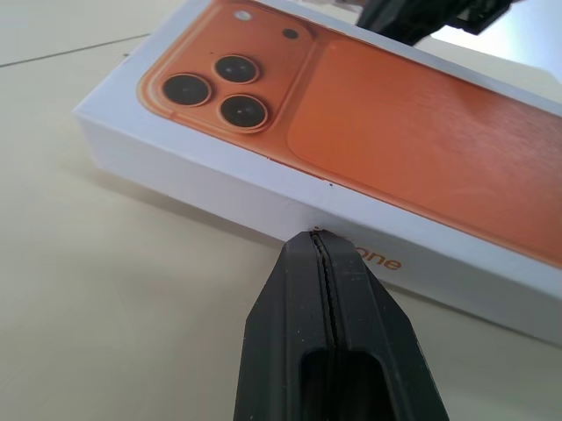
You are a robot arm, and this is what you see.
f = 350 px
[INFO] the surface at (484, 319) camera depth (centimeters): 11
[INFO] more remote of the surface at (224, 152) and the surface at (123, 223): surface at (123, 223)
[INFO] the surface at (360, 213) depth estimate (centimeters): 9
[INFO] est. distance the surface at (321, 69) to the surface at (484, 319) (centimeters): 10
[INFO] the surface at (435, 119) depth (from camera) (centimeters): 12
[INFO] the surface at (499, 139) distance from lens (centimeters): 12
